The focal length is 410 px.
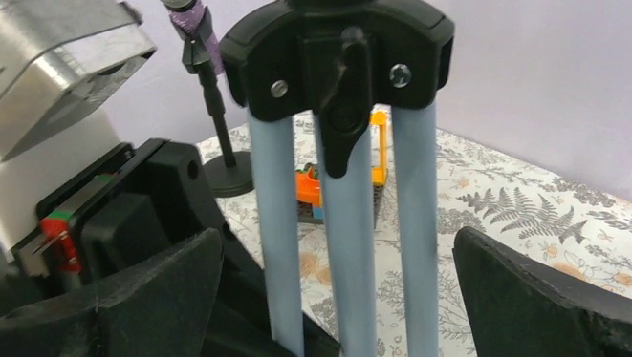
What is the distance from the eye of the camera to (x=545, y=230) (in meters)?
0.479

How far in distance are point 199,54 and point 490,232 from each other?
41.7cm

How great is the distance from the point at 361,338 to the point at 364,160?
84mm

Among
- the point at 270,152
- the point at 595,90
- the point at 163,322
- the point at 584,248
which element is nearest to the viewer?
the point at 163,322

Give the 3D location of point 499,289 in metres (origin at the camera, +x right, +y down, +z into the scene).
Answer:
(0.048, 0.029, 0.104)

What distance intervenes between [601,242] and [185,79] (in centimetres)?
68.6

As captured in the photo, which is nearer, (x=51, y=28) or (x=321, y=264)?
(x=51, y=28)

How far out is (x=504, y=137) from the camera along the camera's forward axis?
0.621 meters

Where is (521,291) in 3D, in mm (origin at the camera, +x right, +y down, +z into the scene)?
(47, 26, 91)

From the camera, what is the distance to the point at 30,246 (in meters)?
0.125

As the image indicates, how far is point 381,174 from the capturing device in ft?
1.885

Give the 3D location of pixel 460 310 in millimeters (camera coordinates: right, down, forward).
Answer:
(145, 132, 403)

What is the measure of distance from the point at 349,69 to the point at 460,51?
1.868 ft

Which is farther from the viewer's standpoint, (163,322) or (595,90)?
(595,90)

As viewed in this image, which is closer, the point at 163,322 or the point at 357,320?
the point at 163,322

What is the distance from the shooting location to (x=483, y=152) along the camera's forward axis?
0.635 metres

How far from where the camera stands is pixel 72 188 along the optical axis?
142mm

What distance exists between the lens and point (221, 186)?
24.12 inches

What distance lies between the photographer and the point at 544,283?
0.087 metres

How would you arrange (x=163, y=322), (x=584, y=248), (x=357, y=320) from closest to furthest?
(x=163, y=322), (x=357, y=320), (x=584, y=248)

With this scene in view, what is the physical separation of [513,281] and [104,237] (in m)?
0.112

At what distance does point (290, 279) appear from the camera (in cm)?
15.2

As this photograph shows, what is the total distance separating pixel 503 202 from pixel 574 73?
184 mm
